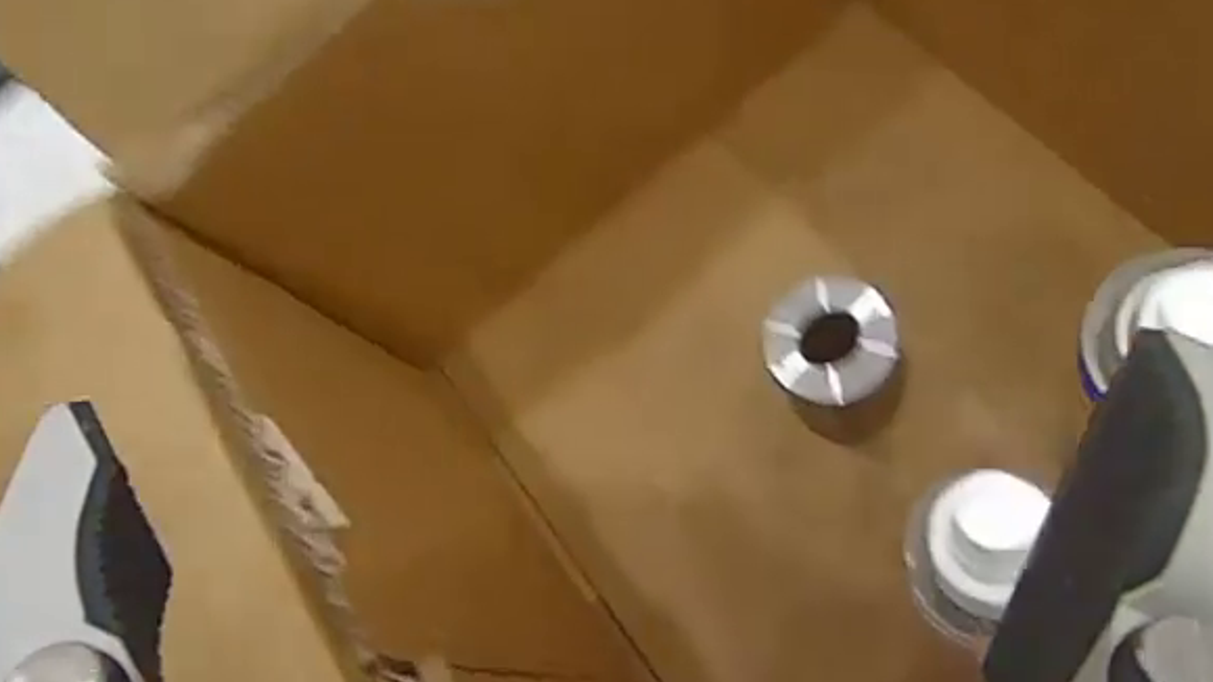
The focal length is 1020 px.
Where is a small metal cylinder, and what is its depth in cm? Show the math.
Location: (829, 344)
Edge pixels: (764, 357), (902, 357)
Size in pixels = 902 - 764 = 138 px
Real size: about 4.0 cm
Distance = focal length * real size / size in pixels = 1020 * 4.0 / 138 = 29.6 cm
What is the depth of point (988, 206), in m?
0.34
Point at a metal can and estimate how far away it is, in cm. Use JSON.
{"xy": [1209, 298], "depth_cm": 20.9}
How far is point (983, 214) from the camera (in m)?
0.34
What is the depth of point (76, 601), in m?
0.09
